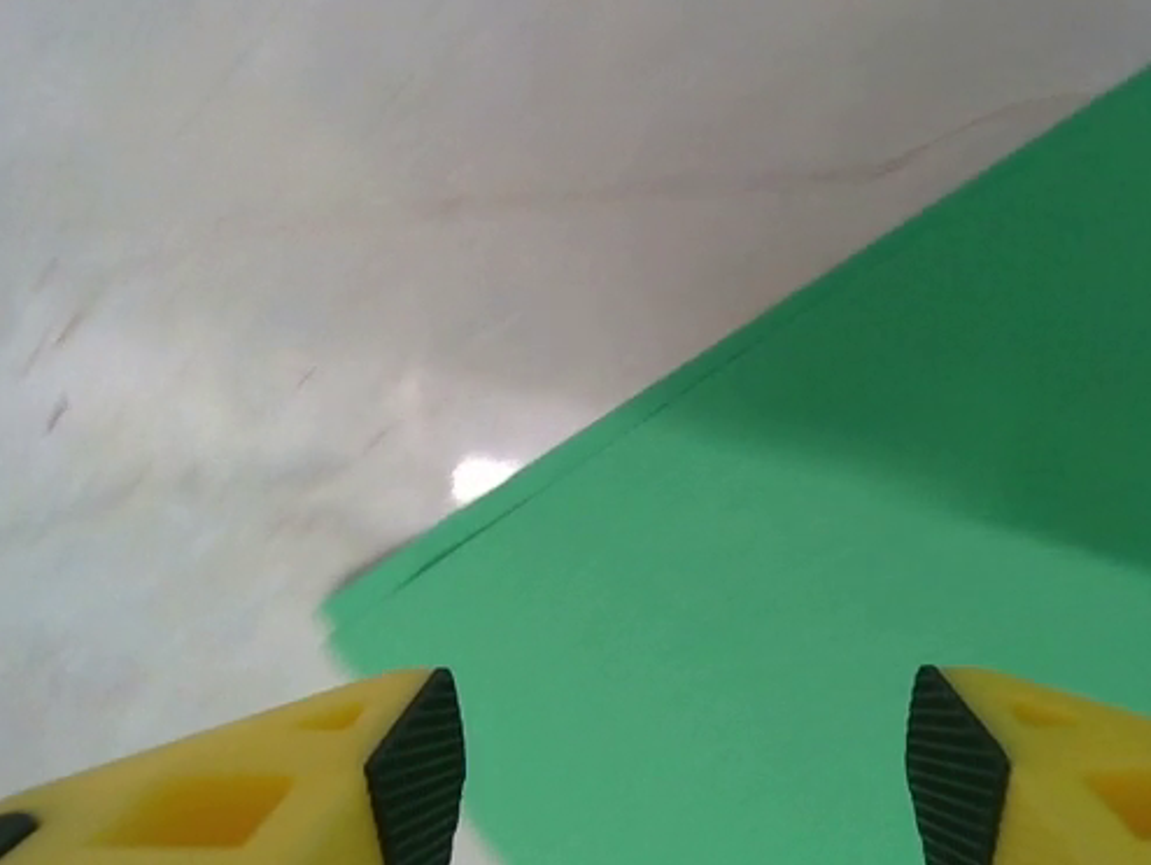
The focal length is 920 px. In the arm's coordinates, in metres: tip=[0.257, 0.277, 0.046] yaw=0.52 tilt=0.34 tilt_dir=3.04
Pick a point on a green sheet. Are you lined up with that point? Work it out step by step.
Green sheet: at (1086, 437)
Spot straight below the gripper: (755, 554)
Offset right in the image ~ 0.041 m
Offset up in the image ~ 0.021 m
Image right, in the arm's axes = (cos(yaw), sin(yaw)) = (cos(0.52), sin(0.52)) = (0.868, 0.497)
Image up, in the arm's axes = (-sin(yaw), cos(yaw)) = (-0.497, 0.868)
Move = offset right * image right + offset up * image up = 0.041 * (0.868, 0.497) + 0.021 * (-0.497, 0.868) = (0.025, 0.039) m
Target = tip + move = (0.257, 0.277) + (0.025, 0.039) = (0.282, 0.316) m
Distance to move = sqrt(0.025**2 + 0.039**2) = 0.046 m
Lined up (within 0.02 m)? 0.046 >= 0.02, so no
